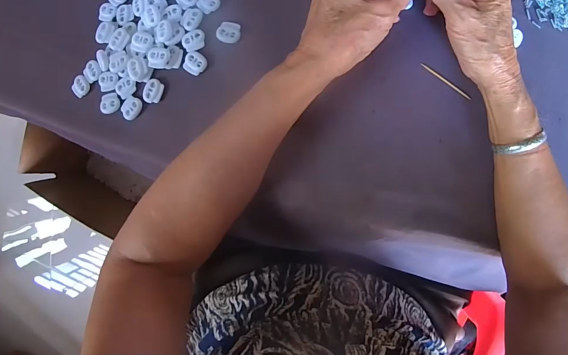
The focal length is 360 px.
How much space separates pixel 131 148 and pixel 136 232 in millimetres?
97

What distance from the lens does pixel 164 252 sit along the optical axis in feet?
0.88

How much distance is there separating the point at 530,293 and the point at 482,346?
0.15 m

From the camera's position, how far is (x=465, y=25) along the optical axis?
0.23 metres

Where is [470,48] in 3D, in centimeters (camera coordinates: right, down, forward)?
(14.3, -10.0, 23.9)

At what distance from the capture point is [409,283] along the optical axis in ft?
1.34

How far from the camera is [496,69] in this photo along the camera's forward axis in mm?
237

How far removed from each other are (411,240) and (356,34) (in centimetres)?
20.1

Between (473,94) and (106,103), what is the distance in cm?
35.4

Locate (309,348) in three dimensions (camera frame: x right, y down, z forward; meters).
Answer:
(0.017, 0.139, 0.270)

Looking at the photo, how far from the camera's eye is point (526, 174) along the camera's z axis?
255mm

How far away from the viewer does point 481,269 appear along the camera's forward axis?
0.35 m

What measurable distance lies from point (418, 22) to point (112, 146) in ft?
1.05

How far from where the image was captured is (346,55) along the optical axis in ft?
0.80

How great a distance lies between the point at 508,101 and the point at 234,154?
8.78 inches

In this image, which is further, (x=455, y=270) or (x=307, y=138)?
(x=455, y=270)

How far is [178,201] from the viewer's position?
10.56 inches

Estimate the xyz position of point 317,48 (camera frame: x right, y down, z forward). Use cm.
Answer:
(2.2, -9.1, 24.3)

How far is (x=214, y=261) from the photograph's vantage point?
42.4cm
